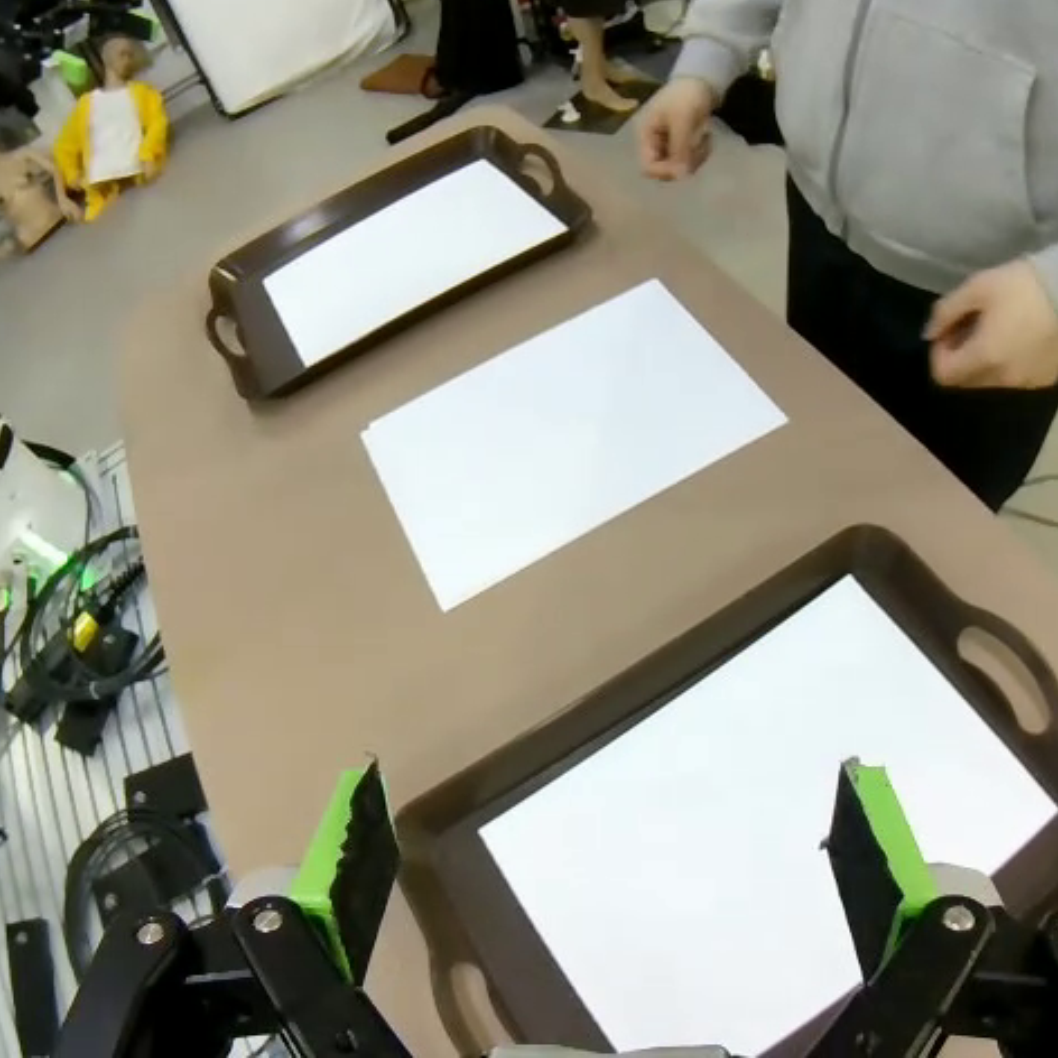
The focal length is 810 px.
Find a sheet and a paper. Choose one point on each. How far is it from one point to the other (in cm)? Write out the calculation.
Sheet: at (467, 223), depth ≈ 82.2 cm
Paper: at (622, 402), depth ≈ 65.7 cm
Gap in the image plane ≈ 28.3 cm
Depth gap = 82.2 - 65.7 = 16.5 cm
Total distance = √(gap in the image plane² + depth gap²) = √(28.3² + 16.5²) = 32.8 cm
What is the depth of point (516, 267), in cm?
76.0
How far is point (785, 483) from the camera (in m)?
0.592
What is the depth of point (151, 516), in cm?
69.2
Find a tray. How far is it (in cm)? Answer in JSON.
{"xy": [249, 335], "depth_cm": 79.3}
